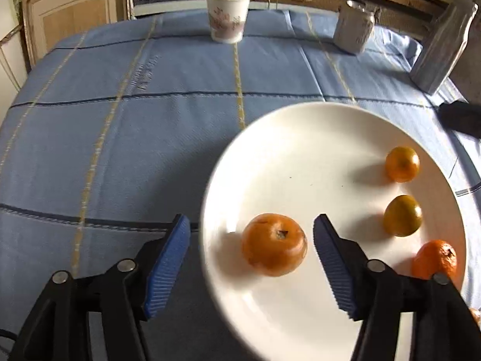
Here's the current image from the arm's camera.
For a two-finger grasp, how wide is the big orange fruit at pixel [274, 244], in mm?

The big orange fruit at pixel [274, 244]: about 43 millimetres.

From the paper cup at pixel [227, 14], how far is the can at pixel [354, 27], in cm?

Close to 21.7 centimetres.

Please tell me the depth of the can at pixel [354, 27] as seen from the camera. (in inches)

13.4 inches from the camera.

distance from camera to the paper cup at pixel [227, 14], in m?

It's 0.312 metres away.

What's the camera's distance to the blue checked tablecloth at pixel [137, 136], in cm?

The camera is 23.4 centimetres from the blue checked tablecloth at pixel [137, 136].

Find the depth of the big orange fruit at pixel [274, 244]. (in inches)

The big orange fruit at pixel [274, 244] sits about 5.5 inches away.

